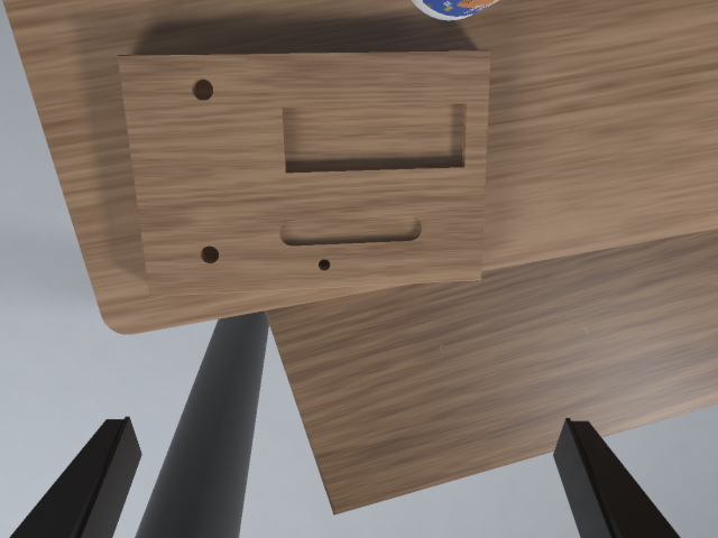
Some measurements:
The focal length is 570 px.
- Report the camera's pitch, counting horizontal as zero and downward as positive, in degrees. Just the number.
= 73
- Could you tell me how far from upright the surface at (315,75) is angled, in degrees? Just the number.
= 90
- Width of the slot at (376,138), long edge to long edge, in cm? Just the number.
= 3
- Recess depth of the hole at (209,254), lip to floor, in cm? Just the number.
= 1
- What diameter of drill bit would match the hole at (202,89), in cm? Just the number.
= 1
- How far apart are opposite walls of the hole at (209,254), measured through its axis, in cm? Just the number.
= 1
